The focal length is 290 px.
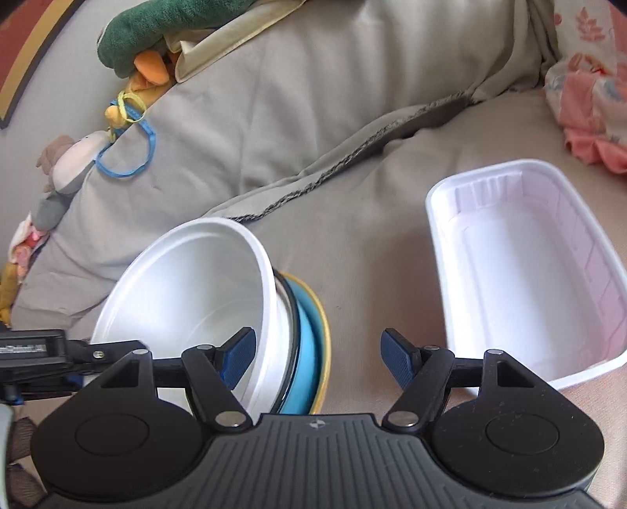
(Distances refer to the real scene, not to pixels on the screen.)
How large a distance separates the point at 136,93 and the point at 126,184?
185 mm

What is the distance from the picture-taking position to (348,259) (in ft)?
0.87

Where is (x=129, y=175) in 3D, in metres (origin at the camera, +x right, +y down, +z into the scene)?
(-0.364, -0.172, 0.460)

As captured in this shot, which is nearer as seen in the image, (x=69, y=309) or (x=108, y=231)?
(x=108, y=231)

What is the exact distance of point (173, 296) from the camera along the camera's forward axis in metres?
0.15

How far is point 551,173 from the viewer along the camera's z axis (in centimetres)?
15.9

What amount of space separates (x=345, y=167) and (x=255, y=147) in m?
0.17

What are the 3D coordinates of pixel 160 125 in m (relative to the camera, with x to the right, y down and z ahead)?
(-0.278, -0.247, 0.421)

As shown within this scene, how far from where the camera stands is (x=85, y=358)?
0.393 ft

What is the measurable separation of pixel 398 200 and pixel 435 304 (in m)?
0.13

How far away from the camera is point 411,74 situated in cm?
37.4

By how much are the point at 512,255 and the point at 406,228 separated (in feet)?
0.33

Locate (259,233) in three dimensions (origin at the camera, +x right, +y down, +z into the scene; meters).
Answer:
(-0.080, -0.043, 0.395)

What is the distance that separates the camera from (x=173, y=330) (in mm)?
152

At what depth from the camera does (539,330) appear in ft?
0.44

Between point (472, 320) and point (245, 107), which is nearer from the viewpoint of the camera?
point (472, 320)

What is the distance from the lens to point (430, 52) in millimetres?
348

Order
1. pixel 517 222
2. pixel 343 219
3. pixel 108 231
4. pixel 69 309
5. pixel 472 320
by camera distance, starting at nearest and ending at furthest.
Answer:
1. pixel 472 320
2. pixel 517 222
3. pixel 343 219
4. pixel 108 231
5. pixel 69 309

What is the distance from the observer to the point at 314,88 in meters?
0.40

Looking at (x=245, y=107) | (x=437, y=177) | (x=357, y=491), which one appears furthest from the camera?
(x=245, y=107)

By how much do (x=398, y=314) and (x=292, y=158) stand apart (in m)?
0.36

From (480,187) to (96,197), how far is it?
68.8cm

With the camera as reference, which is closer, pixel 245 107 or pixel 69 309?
pixel 245 107
